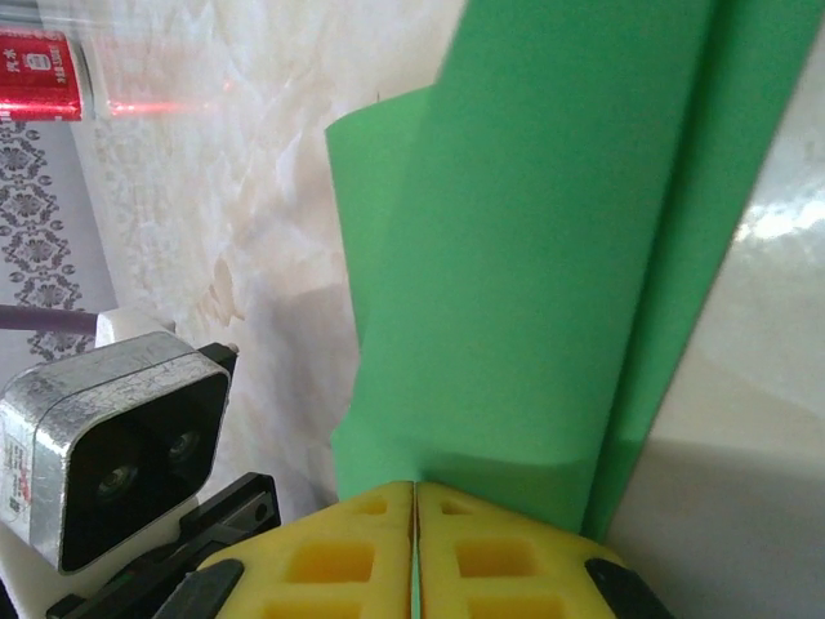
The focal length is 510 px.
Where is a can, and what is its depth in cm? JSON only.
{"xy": [44, 74], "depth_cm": 37.4}
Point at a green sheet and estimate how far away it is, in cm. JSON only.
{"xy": [499, 274], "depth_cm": 7.6}
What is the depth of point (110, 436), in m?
0.100
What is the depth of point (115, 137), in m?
0.354
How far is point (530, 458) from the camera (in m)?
0.079
